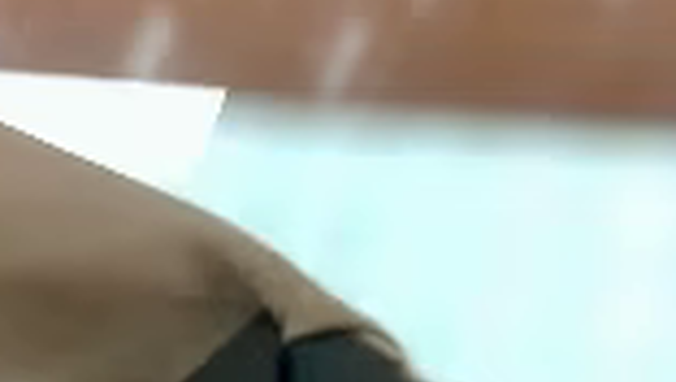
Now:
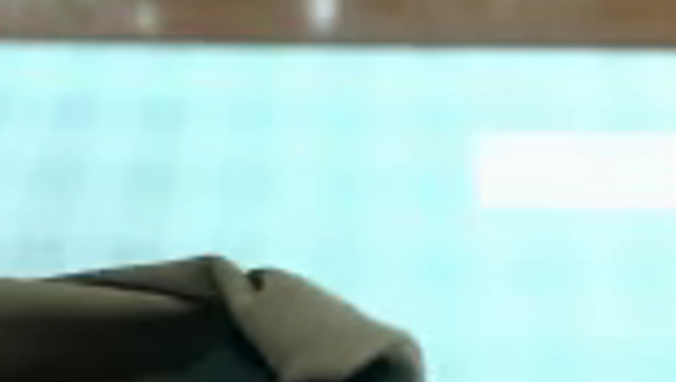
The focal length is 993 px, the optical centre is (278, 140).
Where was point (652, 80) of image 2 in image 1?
out of view
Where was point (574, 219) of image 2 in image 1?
out of view
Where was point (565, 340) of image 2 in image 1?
out of view
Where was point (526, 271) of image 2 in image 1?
out of view
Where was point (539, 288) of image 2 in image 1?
out of view
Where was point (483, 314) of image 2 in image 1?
out of view
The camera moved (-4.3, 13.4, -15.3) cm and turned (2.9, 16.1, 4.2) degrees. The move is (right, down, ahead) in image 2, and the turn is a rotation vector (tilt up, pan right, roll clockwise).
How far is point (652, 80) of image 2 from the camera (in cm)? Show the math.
Match in image 1: out of view, so can't triangulate
Depth by eye ≈ 86.2 cm
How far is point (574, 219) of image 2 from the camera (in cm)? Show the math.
Match in image 1: out of view, so can't triangulate
Depth by eye ≈ 77.7 cm
